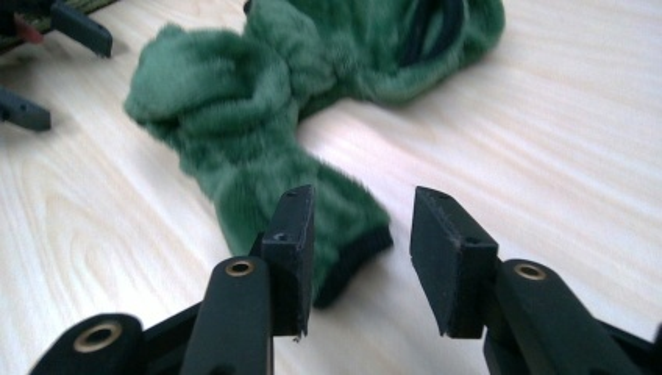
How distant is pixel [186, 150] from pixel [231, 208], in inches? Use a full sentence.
The 3D distance between pixel [231, 208] and pixel [186, 150] comes to 2.1 inches.
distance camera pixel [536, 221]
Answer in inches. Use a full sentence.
The z-distance from the camera to pixel [536, 221] is 6.2 inches.
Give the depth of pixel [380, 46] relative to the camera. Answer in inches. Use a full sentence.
The z-distance from the camera to pixel [380, 46] is 7.4 inches.
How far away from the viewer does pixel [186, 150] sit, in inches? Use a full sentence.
Measured from the camera, pixel [186, 150] is 6.9 inches away.
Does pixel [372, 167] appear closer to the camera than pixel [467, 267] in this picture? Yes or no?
No
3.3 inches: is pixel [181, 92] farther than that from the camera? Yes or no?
Yes
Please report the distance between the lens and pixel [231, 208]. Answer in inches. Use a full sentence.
Pixel [231, 208] lies at roughly 5.7 inches from the camera.
